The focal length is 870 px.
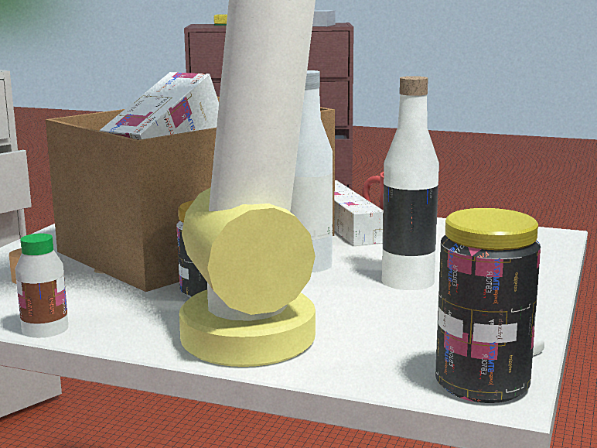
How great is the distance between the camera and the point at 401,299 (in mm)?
938

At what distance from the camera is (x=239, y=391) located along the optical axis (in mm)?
763

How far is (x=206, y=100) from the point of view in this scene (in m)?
1.036

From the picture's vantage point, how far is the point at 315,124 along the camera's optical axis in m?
0.990

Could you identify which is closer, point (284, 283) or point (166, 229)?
point (284, 283)

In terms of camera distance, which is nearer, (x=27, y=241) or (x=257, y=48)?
(x=257, y=48)

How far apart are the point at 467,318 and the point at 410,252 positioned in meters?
0.263

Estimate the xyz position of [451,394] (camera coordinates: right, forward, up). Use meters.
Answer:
(0.128, 0.730, -0.143)

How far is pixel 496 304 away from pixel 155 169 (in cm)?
42.3

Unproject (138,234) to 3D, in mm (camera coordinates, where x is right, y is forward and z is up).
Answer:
(-175, 954, -11)

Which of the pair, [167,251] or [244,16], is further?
[167,251]

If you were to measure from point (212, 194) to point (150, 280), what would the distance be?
0.717ft

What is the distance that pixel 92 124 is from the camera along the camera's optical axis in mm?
1099

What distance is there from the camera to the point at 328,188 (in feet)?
3.307

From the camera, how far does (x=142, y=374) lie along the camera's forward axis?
2.612 ft

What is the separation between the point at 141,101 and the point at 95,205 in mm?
132

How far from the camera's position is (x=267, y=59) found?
0.737 metres
